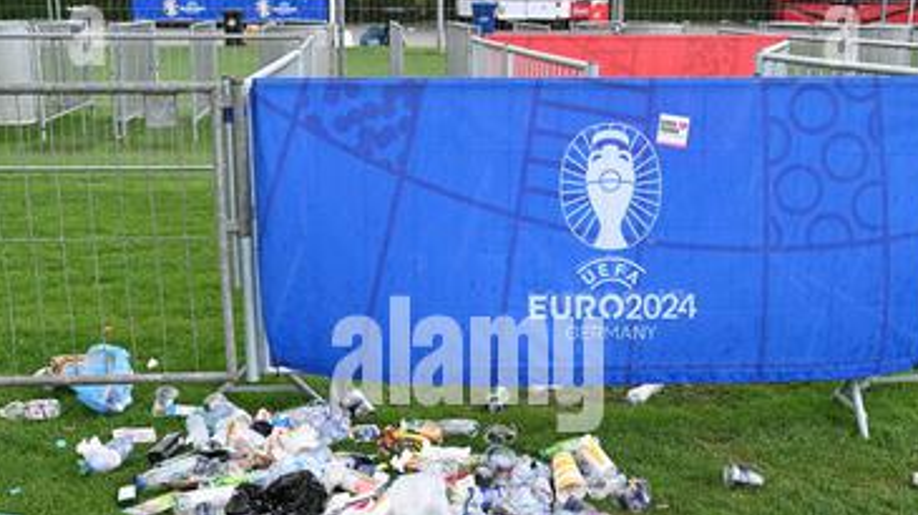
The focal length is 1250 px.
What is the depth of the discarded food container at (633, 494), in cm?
538.3
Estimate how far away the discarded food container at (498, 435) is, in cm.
608.6
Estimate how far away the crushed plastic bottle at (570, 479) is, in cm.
542.2
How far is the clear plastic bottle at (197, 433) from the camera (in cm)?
592.6
